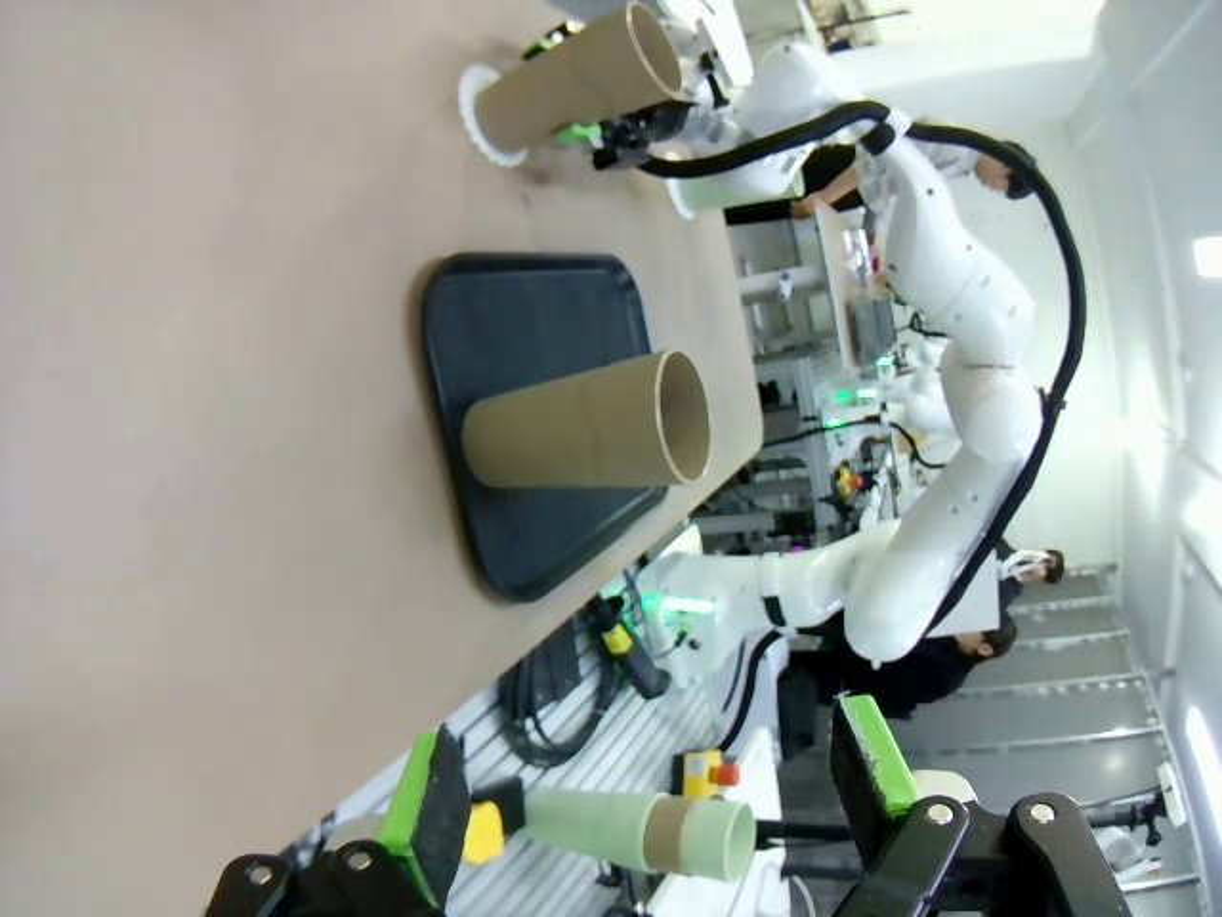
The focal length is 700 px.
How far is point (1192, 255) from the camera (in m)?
2.55
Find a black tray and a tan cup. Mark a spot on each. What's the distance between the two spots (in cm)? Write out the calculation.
Black tray: pixel (510, 319), depth ≈ 54.4 cm
Tan cup: pixel (621, 425), depth ≈ 40.6 cm
Difference in the image plane ≈ 12.7 cm
Depth difference = 54.4 - 40.6 = 13.8 cm
Total distance = √(difference in the image plane² + depth difference²) = √(12.7² + 13.8²) = 18.8 cm
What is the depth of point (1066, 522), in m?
4.37
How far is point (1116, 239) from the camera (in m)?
3.46
